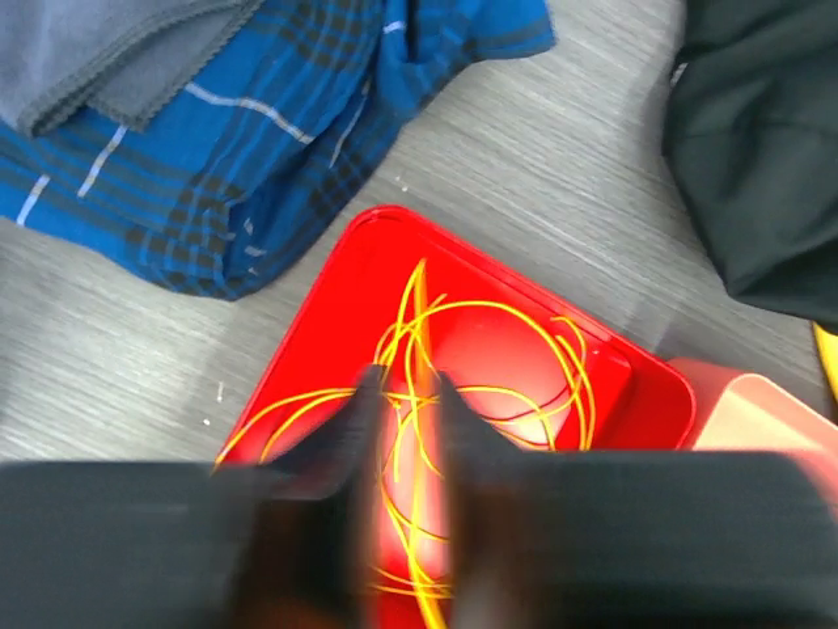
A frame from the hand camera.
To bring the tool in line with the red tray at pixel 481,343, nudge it right.
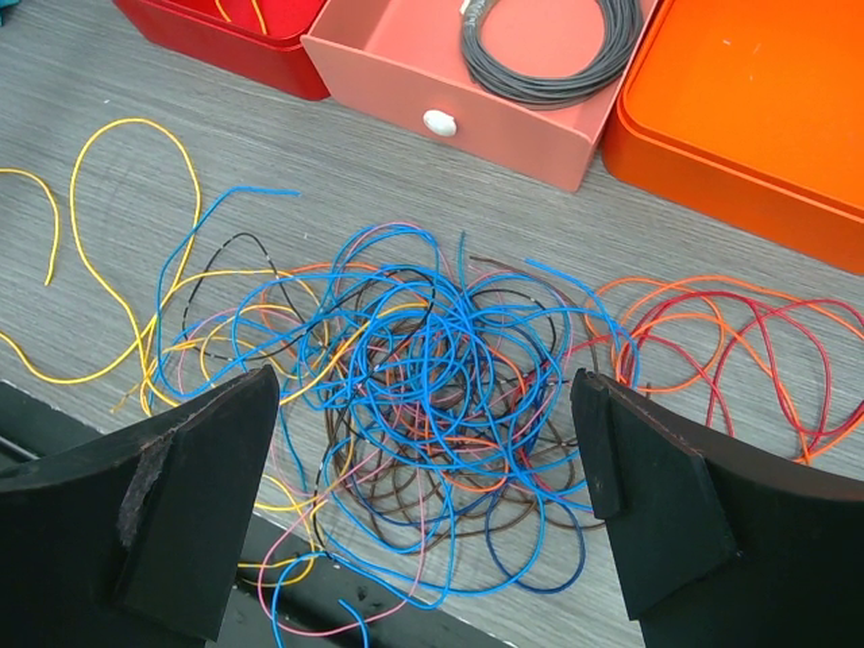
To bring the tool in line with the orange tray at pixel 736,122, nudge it right.
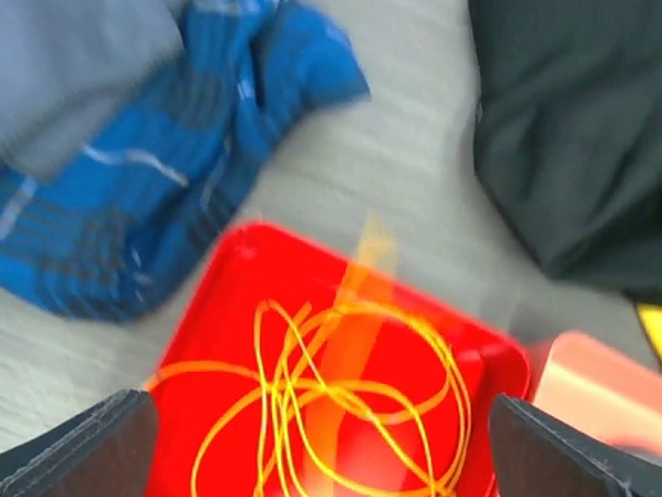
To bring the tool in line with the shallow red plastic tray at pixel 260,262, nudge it left.
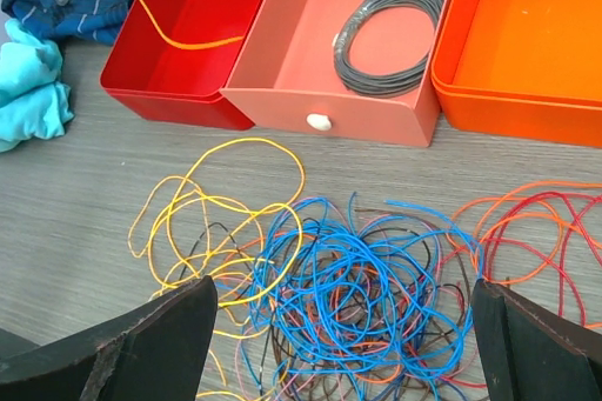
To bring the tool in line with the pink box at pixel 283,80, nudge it left.
